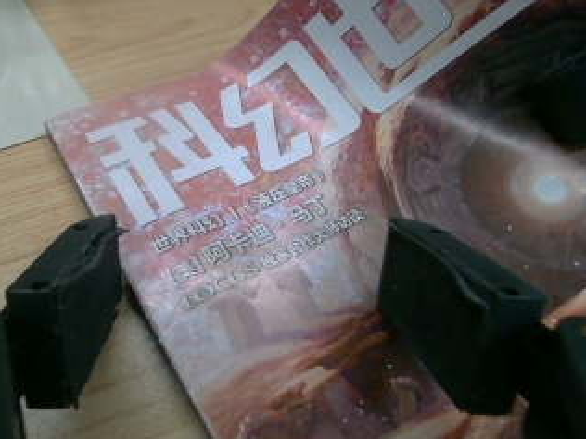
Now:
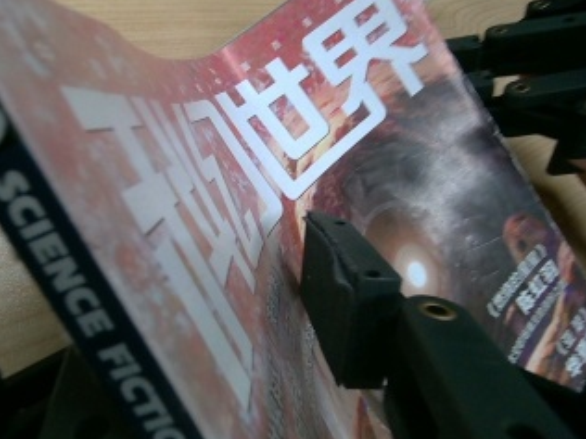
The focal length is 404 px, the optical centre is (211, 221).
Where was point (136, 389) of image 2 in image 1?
moved
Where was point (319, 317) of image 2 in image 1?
on the gripper
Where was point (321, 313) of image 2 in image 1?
on the gripper
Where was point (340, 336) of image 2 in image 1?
on the gripper
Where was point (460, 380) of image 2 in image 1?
on the gripper
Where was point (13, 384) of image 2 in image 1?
on the gripper
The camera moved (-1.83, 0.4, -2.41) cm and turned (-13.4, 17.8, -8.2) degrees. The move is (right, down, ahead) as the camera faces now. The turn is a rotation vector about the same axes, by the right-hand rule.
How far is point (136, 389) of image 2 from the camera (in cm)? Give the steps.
Match in image 1: it moved, so can't triangulate
Depth ≈ 4.1 cm
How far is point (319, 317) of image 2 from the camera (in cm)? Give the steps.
Match in image 1: it moves with the camera, so can't triangulate
Depth ≈ 8.9 cm
